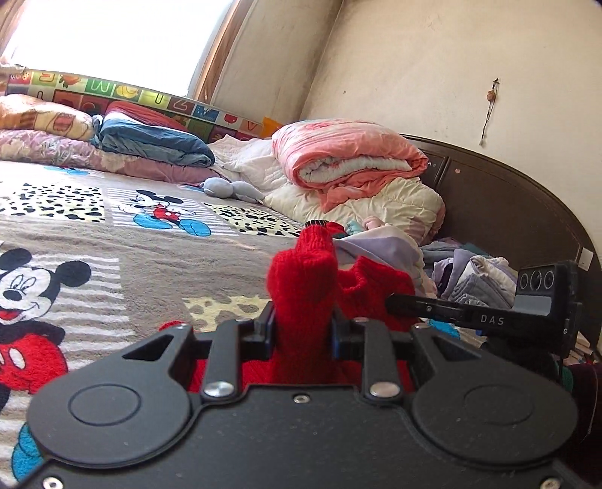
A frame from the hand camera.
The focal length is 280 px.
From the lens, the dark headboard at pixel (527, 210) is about 89 centimeters away.
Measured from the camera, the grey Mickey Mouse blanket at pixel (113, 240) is 40 centimeters away.
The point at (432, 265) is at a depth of 76 centimeters.
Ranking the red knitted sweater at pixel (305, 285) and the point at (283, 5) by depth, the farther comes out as the point at (283, 5).
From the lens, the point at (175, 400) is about 5 centimeters away.
